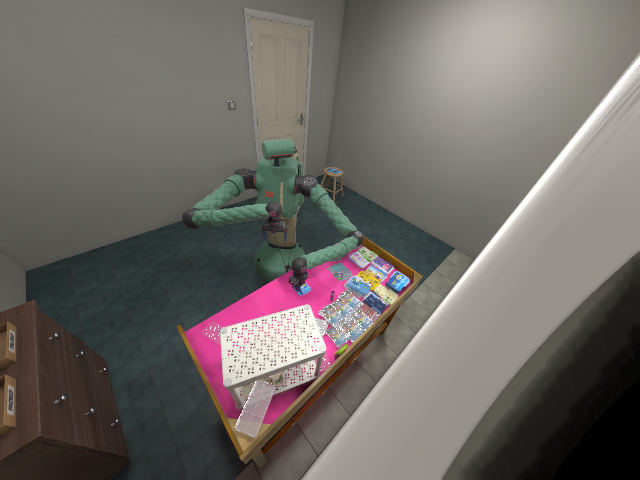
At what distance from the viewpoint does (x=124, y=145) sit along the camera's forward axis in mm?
2115

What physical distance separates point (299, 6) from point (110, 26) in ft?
6.00

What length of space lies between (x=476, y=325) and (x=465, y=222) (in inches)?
128.93

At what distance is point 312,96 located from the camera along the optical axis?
3.20 meters

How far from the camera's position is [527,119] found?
2044mm

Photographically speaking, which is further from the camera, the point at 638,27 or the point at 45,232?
the point at 45,232

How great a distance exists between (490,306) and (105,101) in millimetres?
2841

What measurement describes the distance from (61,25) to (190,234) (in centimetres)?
183.5

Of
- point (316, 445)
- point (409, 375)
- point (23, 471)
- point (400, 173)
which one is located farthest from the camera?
point (400, 173)

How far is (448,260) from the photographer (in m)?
2.81

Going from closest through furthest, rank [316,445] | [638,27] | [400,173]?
[316,445]
[638,27]
[400,173]

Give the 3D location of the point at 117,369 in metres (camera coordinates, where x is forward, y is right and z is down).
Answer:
(1.607, -1.440, 0.921)

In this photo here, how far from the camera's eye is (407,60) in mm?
2549

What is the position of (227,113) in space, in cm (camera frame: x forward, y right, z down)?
(256.7, -105.1, -143.8)

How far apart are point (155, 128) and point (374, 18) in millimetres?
2720

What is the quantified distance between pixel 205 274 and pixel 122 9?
7.169 ft

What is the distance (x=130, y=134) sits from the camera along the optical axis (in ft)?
6.89

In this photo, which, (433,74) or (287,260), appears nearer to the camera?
(287,260)

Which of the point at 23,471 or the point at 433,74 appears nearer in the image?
the point at 23,471

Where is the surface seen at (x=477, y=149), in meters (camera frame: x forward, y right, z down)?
(2.402, 1.675, -0.962)

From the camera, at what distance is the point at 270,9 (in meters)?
2.31

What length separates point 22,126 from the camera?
167.0 cm

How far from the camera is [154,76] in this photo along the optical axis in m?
2.00
